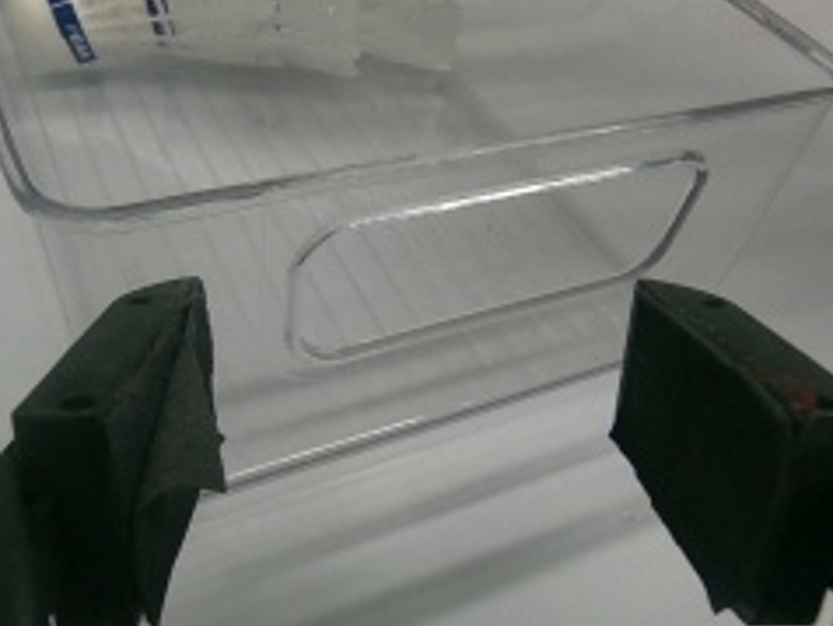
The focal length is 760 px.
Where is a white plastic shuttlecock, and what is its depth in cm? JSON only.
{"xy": [253, 29], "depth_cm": 27.1}
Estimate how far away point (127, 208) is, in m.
0.098
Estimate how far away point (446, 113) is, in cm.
26.8
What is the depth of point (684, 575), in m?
0.163
